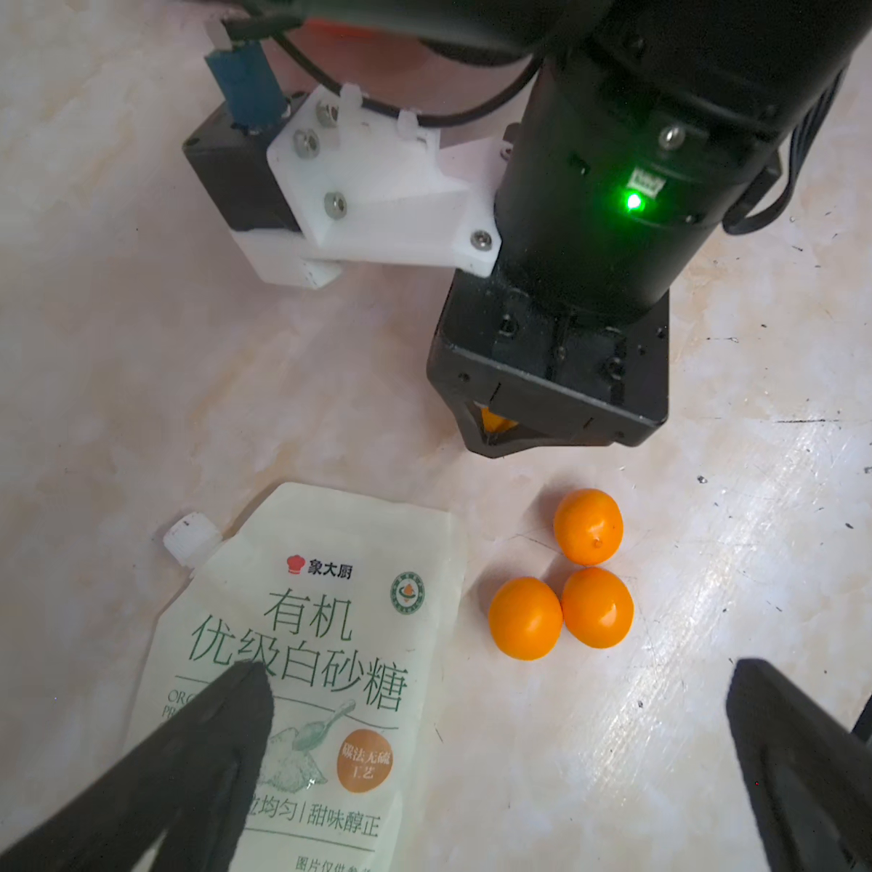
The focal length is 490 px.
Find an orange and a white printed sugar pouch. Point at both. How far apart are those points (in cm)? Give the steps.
Orange: at (522, 615), depth ≈ 21.1 cm
White printed sugar pouch: at (324, 594), depth ≈ 22.9 cm
Gap in the image plane ≈ 9.2 cm
Depth gap = 22.9 - 21.1 = 1.8 cm
Straight-line distance = sqrt(gap in the image plane^2 + depth gap^2) = sqrt(9.2^2 + 1.8^2) = 9.4 cm
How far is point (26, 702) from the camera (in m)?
0.23
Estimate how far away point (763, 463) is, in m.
0.26
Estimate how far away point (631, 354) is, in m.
0.14
